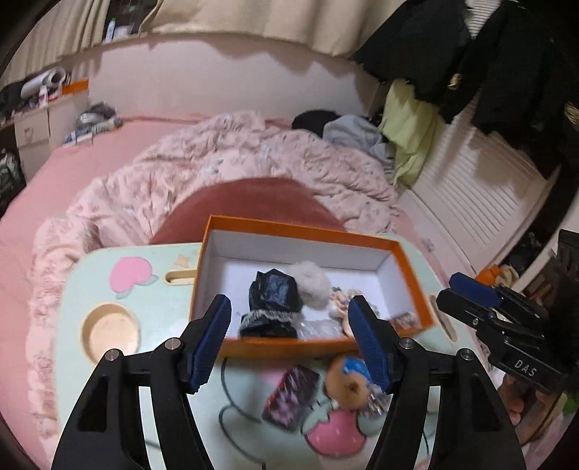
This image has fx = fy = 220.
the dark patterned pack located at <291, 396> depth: 15.3 cm
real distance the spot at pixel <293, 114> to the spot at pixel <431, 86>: 69.8 cm
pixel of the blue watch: Not in this picture
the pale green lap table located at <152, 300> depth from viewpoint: 19.1 cm
